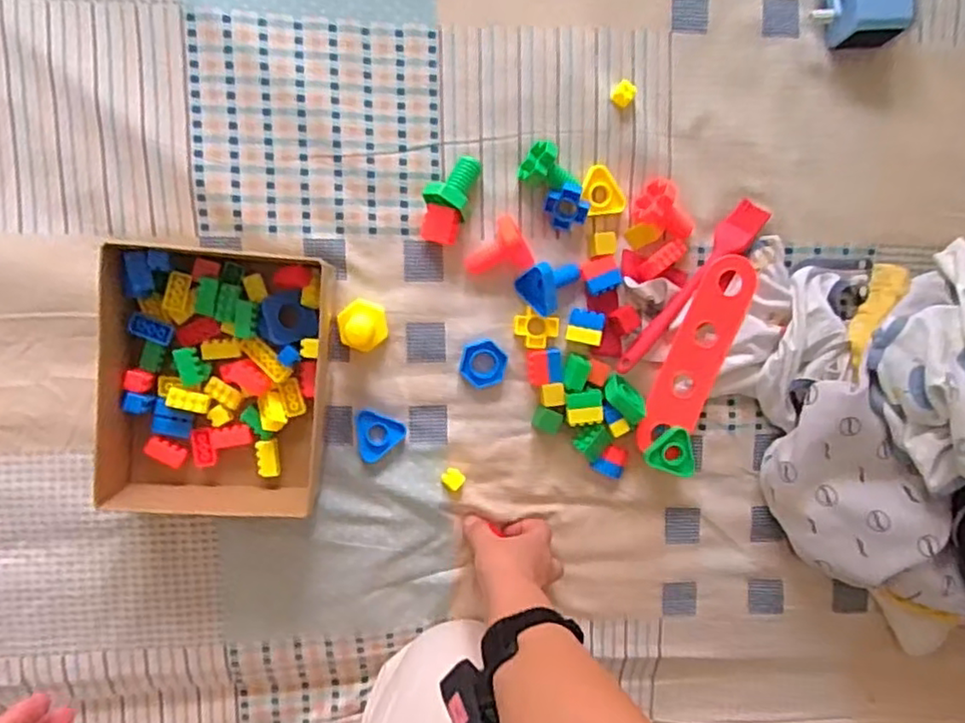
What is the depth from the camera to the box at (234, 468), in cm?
56.1
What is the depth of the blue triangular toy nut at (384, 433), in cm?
60.4
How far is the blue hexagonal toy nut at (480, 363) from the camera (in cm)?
61.1
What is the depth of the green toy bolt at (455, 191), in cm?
57.9
